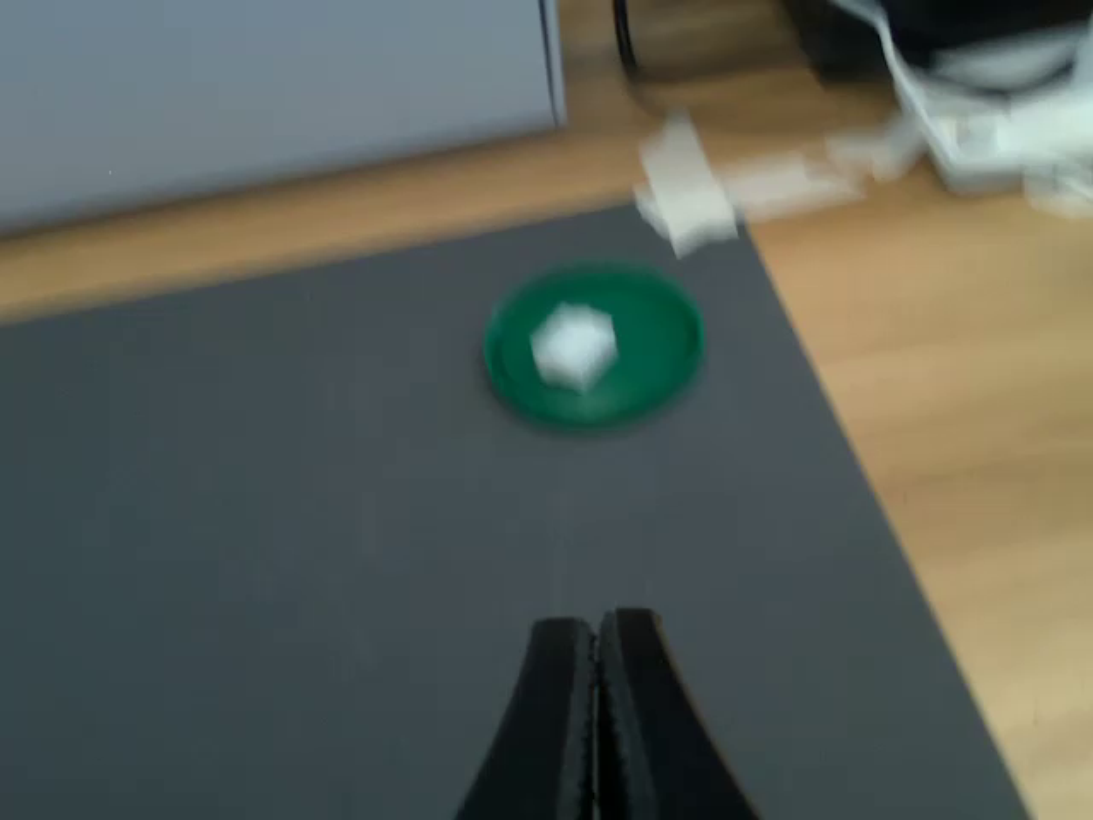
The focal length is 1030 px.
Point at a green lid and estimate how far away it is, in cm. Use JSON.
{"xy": [654, 316], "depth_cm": 44.5}
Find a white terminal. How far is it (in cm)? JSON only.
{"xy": [574, 349], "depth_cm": 42.3}
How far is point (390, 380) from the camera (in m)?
0.448
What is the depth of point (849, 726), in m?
0.322
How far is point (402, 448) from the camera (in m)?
0.422
